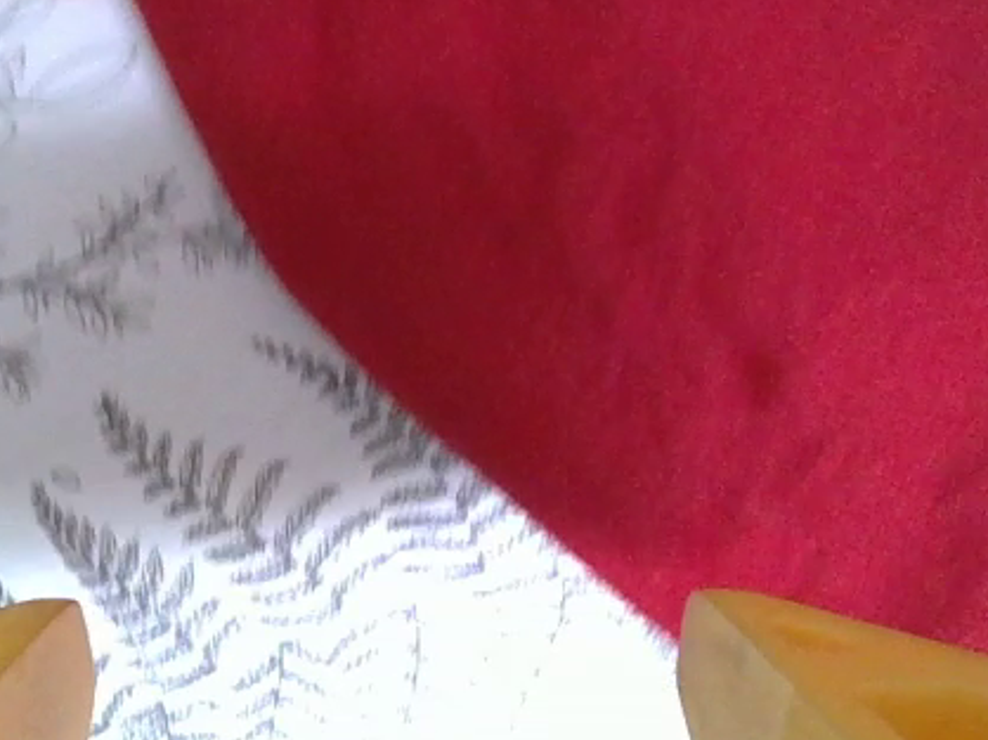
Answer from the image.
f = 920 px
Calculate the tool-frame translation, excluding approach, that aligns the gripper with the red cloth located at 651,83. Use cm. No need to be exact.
5 centimeters to the right and 4 centimeters up
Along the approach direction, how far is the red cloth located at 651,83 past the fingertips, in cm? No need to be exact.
Around 9 centimeters
